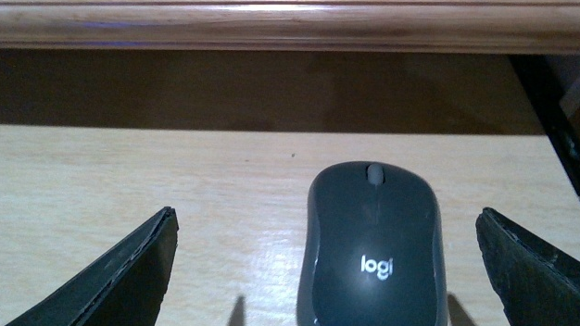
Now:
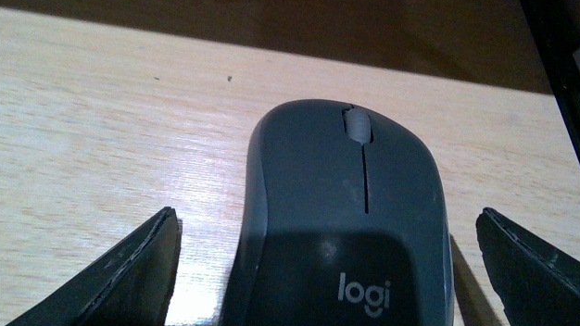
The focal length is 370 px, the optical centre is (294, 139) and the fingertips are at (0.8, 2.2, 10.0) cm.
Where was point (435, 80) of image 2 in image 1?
[445, 137]
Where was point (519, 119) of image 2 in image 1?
[516, 157]
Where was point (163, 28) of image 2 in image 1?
[250, 128]
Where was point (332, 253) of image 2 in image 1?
[357, 245]
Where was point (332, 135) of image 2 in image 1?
[357, 182]
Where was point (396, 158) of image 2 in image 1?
[400, 192]
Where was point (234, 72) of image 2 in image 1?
[297, 150]
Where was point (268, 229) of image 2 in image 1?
[319, 238]
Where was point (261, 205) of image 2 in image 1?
[316, 226]
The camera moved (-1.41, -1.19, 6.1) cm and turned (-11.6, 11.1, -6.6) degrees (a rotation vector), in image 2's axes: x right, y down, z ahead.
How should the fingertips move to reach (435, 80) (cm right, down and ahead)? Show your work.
Match in image 1: (445, 137)
Lens distortion: small
Corrected for the turn = (445, 137) rotated by (11.6, -11.1, 6.6) degrees = (372, 76)
Parallax in x = 372 − 435 = -63 px
Pixels from centre = 372 − 294 = 78 px
Depth = (focal length × move right − pixels from centre × move ahead) ÷ parallax = (370 × (-1.41) − 78 × 6.1) ÷ (-63) = (-521.7 − 475.8) ÷ (-63) = -997.5 ÷ (-63) = 15.8 cm
Right of the camera = (x − centre x) × depth ÷ focal length = (435 − 294) × 15.8 ÷ 370 = 6.0 cm
Down from the camera = (y − centre y) × depth ÷ focal length = (80 − 139) × 15.8 ÷ 370 = -2.5 cm
From the fingertips = (right, down, depth) − fingertips = (6.0, -2.5, 15.8) − (0.8, 2.2, 10.0) = (5.2, -4.7, 5.8) cm
Between the fingers? no
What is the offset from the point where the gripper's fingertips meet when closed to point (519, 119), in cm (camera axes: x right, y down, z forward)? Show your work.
Match in image 1: (516, 157)
Lens distortion: small
Corrected for the turn = (516, 157) rotated by (11.6, -11.1, 6.6) degrees = (429, 103)
Parallax in x = 429 − 519 = -90 px
Pixels from centre = 429 − 294 = 135 px
Depth = (focal length × move right − pixels from centre × move ahead) ÷ parallax = (370 × (-1.41) − 135 × 6.1) ÷ (-90) = (-521.7 − 823.5) ÷ (-90) = -1345.2 ÷ (-90) = 14.9 cm
Right of the camera = (x − centre x) × depth ÷ focal length = (519 − 294) × 14.9 ÷ 370 = 9.1 cm
Down from the camera = (y − centre y) × depth ÷ focal length = (119 − 139) × 14.9 ÷ 370 = -0.8 cm
From the fingertips = (right, down, depth) − fingertips = (9.1, -0.8, 14.9) − (0.8, 2.2, 10.0) = (8.3, -3.0, 4.9) cm
Between the fingers? no
